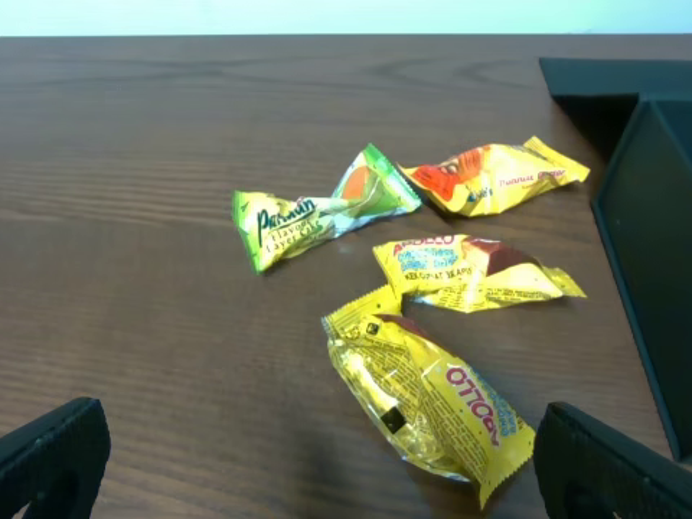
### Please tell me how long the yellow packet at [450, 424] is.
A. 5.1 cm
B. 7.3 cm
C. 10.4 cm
C

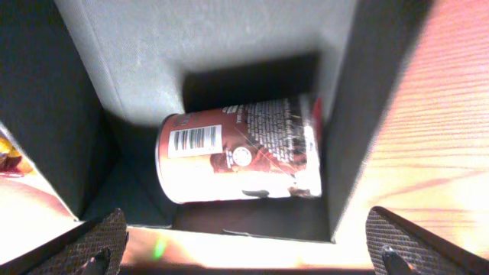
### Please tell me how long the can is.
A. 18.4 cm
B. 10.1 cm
B

